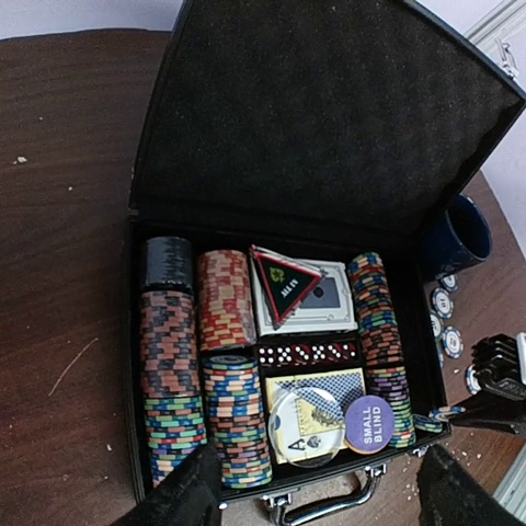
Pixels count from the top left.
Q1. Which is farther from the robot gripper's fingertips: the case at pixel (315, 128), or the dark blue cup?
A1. dark blue cup

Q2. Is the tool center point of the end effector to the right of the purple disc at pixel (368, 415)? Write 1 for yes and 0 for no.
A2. 0

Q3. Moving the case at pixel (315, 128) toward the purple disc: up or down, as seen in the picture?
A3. down

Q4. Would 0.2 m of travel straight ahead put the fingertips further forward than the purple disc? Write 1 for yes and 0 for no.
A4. 1

